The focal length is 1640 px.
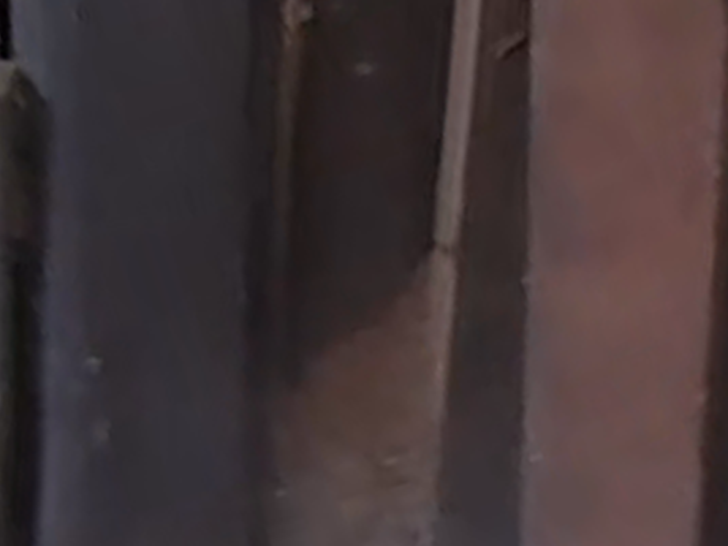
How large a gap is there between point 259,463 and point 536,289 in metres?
0.212

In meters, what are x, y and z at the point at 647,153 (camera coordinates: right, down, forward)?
(0.170, -0.072, 0.983)

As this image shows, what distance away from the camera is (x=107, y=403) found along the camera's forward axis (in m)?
0.955

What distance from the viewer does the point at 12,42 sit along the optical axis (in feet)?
3.524

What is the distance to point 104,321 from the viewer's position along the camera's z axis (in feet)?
3.065

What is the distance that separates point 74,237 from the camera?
91.4 cm

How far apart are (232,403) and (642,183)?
0.283m

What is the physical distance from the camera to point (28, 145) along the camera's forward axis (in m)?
0.891

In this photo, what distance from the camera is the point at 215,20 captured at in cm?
98.1

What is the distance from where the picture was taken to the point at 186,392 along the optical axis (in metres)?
0.978

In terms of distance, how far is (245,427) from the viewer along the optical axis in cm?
102.9

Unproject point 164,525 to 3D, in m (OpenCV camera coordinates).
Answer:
(-0.125, 0.158, 1.021)

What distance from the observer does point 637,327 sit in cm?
102.0

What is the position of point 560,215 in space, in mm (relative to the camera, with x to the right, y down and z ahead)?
(118, -34, 983)
